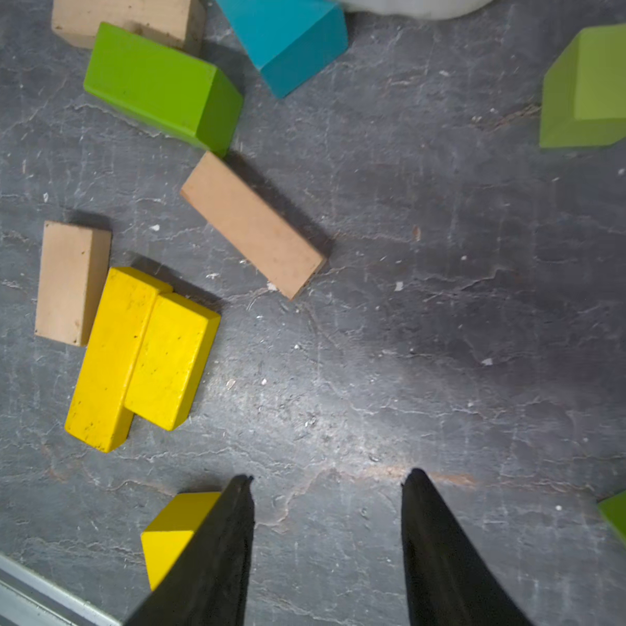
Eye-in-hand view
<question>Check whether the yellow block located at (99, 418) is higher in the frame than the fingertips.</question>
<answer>Yes.</answer>
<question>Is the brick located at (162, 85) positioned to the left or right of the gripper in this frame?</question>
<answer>left</answer>
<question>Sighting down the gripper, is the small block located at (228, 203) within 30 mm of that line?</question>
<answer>No.</answer>
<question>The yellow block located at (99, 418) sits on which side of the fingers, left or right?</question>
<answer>left</answer>
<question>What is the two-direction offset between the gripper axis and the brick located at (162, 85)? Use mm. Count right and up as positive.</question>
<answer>[-72, 99]</answer>
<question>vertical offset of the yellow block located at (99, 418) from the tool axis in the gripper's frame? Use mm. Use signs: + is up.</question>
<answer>-48</answer>
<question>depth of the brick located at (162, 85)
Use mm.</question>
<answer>153</answer>
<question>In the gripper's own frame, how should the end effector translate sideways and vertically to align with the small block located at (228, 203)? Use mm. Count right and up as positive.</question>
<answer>[-46, 53]</answer>
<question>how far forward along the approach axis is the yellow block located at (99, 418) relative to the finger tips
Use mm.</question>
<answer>79</answer>
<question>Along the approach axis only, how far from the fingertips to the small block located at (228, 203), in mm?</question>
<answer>107</answer>
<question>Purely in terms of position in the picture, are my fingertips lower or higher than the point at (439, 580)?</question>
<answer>Higher.</answer>
